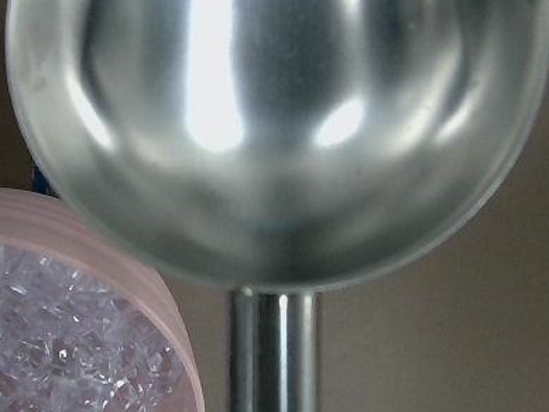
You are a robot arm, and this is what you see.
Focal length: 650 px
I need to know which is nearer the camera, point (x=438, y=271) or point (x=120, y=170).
Point (x=120, y=170).
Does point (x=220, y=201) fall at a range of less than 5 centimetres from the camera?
No.
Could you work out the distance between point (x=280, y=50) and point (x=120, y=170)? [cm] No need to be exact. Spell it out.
Four centimetres.
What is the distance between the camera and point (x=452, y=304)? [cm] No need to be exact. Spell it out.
Thirty-nine centimetres.
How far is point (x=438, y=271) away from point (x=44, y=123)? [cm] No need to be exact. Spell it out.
Twenty-nine centimetres.
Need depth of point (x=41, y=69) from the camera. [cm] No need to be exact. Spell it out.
Thirteen centimetres.
